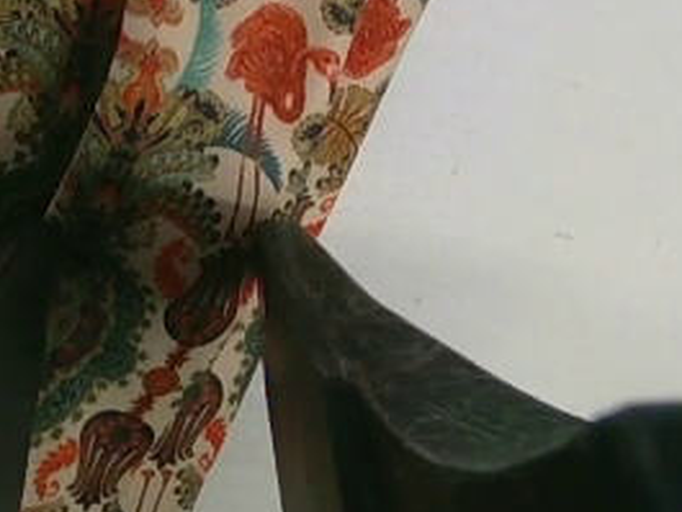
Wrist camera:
Operator: Let me know the depth of the spot at pixel [256, 47]. I need it in mm.
Robot: The spot at pixel [256, 47] sits about 133 mm away.
Operator: need distance the spot at pixel [114, 371] to the spot at pixel [456, 335]
I need it in mm.
Robot: About 78 mm.
Operator: Work out how far the spot at pixel [459, 477] is from the spot at pixel [137, 490]. I need it in mm.
Robot: Around 130 mm.
Operator: is the spot at pixel [649, 256] behind the spot at pixel [459, 477] depth-wise
Robot: Yes
Operator: How far off is the spot at pixel [137, 490] from whoever took this picture (mm)?
Robot: Roughly 166 mm from the viewpoint.
Operator: Looking at this photo, what's the depth of the spot at pixel [266, 502] (mm)?
Robot: Looks like 203 mm.
Operator: the depth at the spot at pixel [456, 335] (mm)?
Robot: About 207 mm.
Operator: Depth of the spot at pixel [114, 371] from the viewer (mm)?
Robot: It's about 152 mm away.
